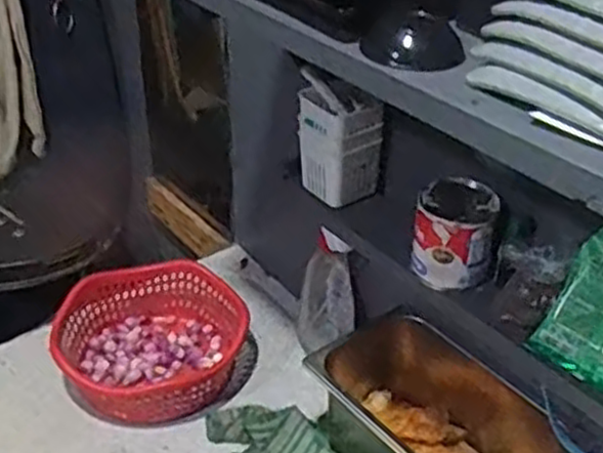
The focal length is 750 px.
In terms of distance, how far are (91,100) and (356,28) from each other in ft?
3.428

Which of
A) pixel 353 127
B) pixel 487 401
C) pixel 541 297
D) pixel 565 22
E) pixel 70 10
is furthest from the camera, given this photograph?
pixel 70 10

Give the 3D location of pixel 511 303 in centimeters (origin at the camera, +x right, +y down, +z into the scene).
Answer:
(18.4, 6.8, 64.9)

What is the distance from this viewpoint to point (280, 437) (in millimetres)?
826

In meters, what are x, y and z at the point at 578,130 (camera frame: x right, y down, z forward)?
(0.146, -0.050, 0.388)

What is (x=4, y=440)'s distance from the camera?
86.7 cm

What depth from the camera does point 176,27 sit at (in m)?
1.489

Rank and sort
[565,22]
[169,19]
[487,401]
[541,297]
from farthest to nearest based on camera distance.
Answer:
[169,19] > [487,401] > [541,297] > [565,22]

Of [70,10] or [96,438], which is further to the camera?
[70,10]

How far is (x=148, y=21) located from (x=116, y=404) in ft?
2.574

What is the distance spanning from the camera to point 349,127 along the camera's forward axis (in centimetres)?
76.0

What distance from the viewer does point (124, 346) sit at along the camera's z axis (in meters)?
0.989

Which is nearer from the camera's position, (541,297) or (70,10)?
(541,297)

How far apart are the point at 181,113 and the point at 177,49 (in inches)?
6.35

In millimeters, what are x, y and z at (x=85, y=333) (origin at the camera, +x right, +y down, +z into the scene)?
(-279, 138, 983)

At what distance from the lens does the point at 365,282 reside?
0.927 meters

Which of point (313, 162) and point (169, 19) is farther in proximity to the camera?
point (169, 19)

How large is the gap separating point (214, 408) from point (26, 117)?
30.78 inches

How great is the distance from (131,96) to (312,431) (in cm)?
83.3

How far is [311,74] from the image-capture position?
0.772 m

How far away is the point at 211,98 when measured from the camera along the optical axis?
1668 millimetres

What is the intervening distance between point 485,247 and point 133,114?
0.934 m

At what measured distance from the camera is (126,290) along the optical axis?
40.32 inches
